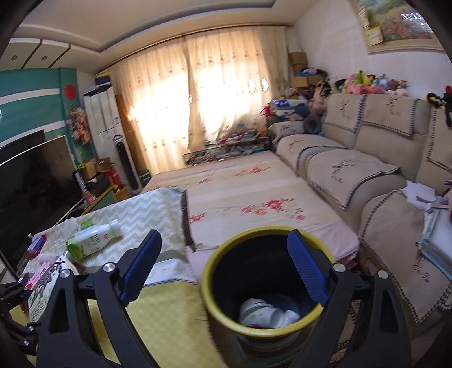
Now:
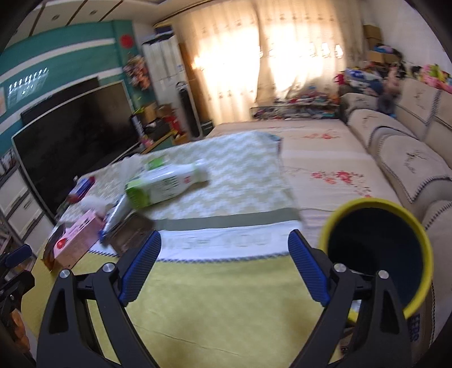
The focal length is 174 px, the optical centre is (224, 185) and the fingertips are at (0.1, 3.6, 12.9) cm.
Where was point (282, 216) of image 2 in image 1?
[166, 256]
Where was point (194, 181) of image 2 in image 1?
[112, 236]
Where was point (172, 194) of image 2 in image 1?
[97, 248]
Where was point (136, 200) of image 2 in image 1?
[74, 253]
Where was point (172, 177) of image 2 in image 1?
[95, 235]
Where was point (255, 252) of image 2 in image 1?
[145, 282]
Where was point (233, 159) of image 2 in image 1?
[141, 216]
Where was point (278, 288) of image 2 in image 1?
[158, 304]
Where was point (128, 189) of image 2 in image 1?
[68, 245]
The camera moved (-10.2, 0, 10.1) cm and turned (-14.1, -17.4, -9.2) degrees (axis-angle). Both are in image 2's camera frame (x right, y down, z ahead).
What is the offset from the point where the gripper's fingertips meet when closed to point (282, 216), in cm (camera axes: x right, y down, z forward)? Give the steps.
Same point in image 1: (166, 256)
Lens distortion: too large to triangulate
Depth by eye ≈ 21.9 cm
Right of the camera ≈ 7.6 cm
Down from the camera ≈ 4.0 cm
From the fingertips = (right, down, depth) − fingertips = (7.6, 4.0, 21.9) − (0.1, 3.6, 12.9) = (7.5, 0.4, 9.0) cm
Is that point where the fingertips would close? no
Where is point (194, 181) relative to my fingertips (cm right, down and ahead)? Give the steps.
Same point in image 1: (112, 236)
Lens distortion: too large to triangulate
Depth by eye ≈ 30.0 cm
Right of the camera = (x − centre x) × depth ÷ focal length = (194 − 224) × 30.0 ÷ 174 = -5.2 cm
Down from the camera = (y − centre y) × depth ÷ focal length = (181 − 185) × 30.0 ÷ 174 = -0.7 cm
From the fingertips = (right, down, depth) − fingertips = (-5.2, -0.7, 30.0) − (0.1, 3.6, 12.9) = (-5.3, -4.3, 17.1) cm
Is that point where the fingertips would close? no
